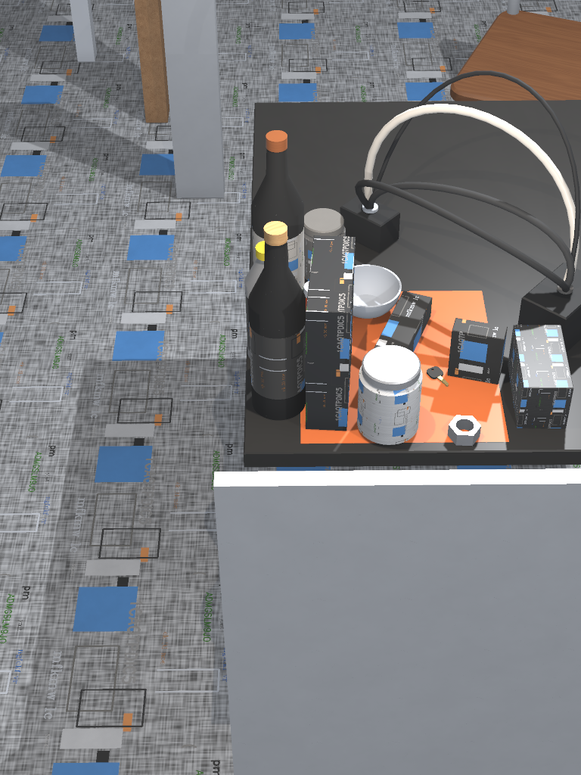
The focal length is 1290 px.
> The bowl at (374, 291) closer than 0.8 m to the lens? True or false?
False.
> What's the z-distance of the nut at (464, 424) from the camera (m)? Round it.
In this image, the depth of the nut at (464, 424) is roughly 1.8 m.
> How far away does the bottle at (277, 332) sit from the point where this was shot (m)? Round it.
The bottle at (277, 332) appears at a camera distance of 1.7 m.
